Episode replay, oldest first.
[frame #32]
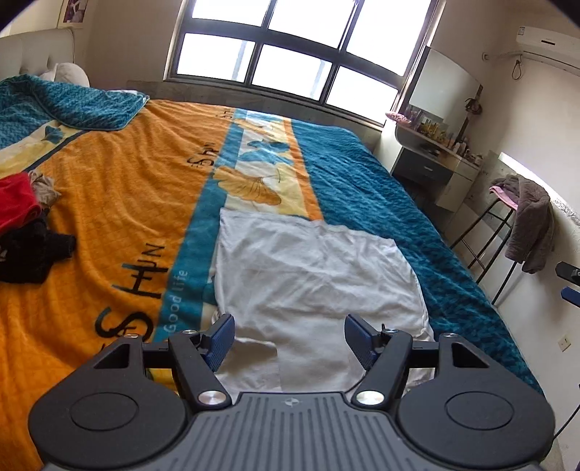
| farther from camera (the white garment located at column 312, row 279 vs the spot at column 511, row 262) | spot at column 511, row 262 |
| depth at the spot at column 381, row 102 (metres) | 2.1 |
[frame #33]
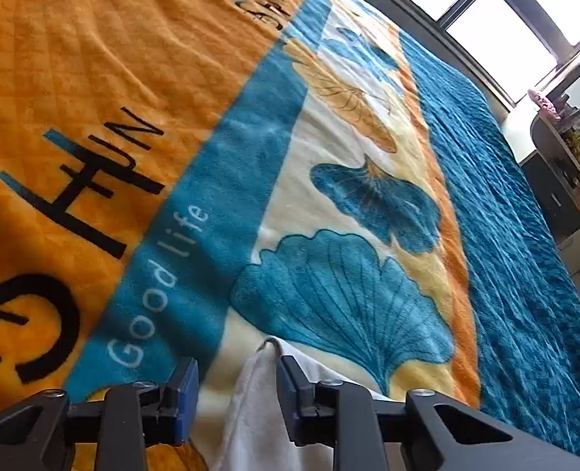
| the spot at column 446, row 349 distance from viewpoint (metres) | 0.3 |
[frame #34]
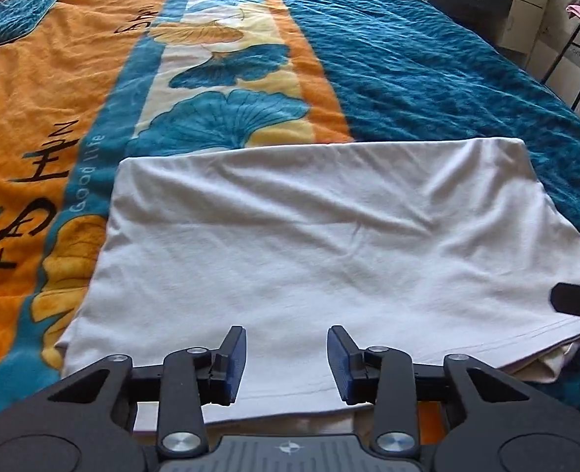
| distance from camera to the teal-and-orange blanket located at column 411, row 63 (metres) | 0.6 |
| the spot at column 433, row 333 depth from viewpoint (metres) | 0.2 |
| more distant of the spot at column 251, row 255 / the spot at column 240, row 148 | spot at column 240, row 148 |
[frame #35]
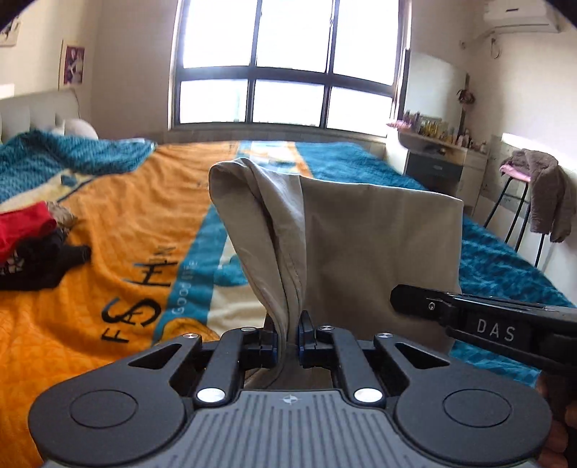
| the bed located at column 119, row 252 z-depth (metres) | 0.4 |
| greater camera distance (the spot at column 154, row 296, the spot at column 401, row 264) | spot at column 154, row 296 |
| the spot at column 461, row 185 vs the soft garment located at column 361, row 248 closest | soft garment located at column 361, row 248 |
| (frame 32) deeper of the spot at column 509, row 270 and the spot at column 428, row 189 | spot at column 428, row 189 |
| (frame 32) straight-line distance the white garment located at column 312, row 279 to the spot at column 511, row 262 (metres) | 2.0 |
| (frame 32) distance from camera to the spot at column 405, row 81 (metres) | 1.9 |
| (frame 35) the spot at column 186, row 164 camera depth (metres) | 1.1 |
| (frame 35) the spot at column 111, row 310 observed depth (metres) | 0.3 |
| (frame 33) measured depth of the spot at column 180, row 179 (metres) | 0.3 |
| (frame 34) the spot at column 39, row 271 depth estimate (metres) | 0.3 |
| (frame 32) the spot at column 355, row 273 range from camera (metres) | 0.5 |
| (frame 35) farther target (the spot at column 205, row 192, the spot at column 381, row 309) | spot at column 205, row 192 |
